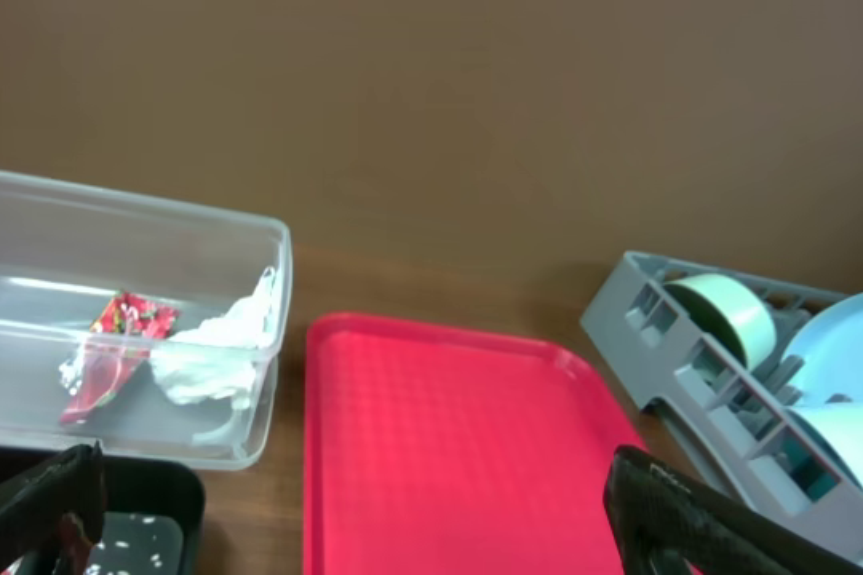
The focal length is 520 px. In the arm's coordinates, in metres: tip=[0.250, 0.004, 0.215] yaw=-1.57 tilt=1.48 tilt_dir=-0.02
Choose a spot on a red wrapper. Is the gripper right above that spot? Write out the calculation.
Red wrapper: pixel (136, 317)
Where the gripper would land: below the image
Error right in the image ≈ -0.141 m
Error up in the image ≈ 0.290 m
Image right, in the arm's axes = (cos(yaw), sin(yaw)) = (cos(-1.57), sin(-1.57)) = (0.001, -1.000)
Image up, in the arm's axes = (-sin(yaw), cos(yaw)) = (1.000, 0.001)
Move = error right × image right + error up × image up = -0.141 × (0.001, -1.000) + 0.290 × (1.000, 0.001) = (0.290, 0.141) m
Goal = tip + move = (0.250, 0.004) + (0.290, 0.141) = (0.540, 0.145) m
Distance to move = √(0.290² + 0.141²) = 0.322 m
Lined up (within 0.02 m)? 0.322 ≥ 0.02, so no
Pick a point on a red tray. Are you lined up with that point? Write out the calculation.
Red tray: pixel (465, 424)
Where the gripper would land: below the image
Error right in the image ≈ 0.147 m
Error up in the image ≈ 0.253 m
Image right, in the arm's axes = (cos(yaw), sin(yaw)) = (cos(-1.57), sin(-1.57)) = (0.001, -1.000)
Image up, in the arm's axes = (-sin(yaw), cos(yaw)) = (1.000, 0.001)
Move = error right × image right + error up × image up = 0.147 × (0.001, -1.000) + 0.253 × (1.000, 0.001) = (0.253, -0.147) m
Goal = tip + move = (0.250, 0.004) + (0.253, -0.147) = (0.503, -0.143) m
Distance to move = √(0.253² + (-0.147)²) = 0.293 m
Lined up (within 0.02 m)? 0.293 ≥ 0.02, so no
